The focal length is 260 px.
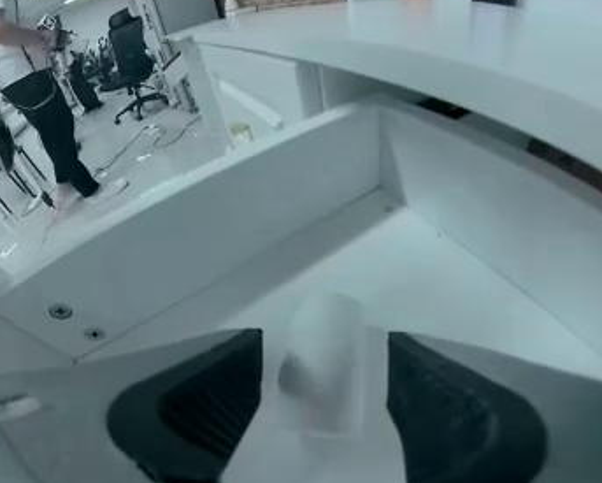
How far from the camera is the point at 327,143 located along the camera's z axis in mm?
164

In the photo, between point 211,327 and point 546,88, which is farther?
point 211,327

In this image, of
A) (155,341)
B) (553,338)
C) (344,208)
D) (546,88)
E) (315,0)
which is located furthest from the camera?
(315,0)

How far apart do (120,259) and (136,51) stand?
9.476 ft

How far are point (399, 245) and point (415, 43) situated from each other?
12.5 centimetres

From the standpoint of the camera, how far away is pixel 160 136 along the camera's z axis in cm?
208.2

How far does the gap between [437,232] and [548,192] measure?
0.083 m

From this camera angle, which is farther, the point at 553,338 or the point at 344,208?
the point at 344,208

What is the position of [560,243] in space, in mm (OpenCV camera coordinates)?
(132, 6, 101)

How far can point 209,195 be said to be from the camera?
0.472 feet

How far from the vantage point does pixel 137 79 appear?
2.100 metres

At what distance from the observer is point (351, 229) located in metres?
0.190

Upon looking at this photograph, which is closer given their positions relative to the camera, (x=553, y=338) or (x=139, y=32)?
(x=553, y=338)

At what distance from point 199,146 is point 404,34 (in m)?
1.990

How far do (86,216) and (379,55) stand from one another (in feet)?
6.849

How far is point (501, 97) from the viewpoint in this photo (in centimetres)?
6.1

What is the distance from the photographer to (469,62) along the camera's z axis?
0.212 feet

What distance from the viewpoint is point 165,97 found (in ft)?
8.503

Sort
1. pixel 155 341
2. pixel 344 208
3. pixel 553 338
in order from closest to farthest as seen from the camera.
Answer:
pixel 553 338, pixel 155 341, pixel 344 208

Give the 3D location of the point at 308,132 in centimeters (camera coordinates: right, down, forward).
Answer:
(0.4, -6.6, 15.3)

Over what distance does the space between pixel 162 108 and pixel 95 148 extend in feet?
2.744

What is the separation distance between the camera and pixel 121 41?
1796mm

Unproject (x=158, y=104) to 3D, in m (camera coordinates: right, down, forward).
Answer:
(-1.703, -1.539, 2.678)
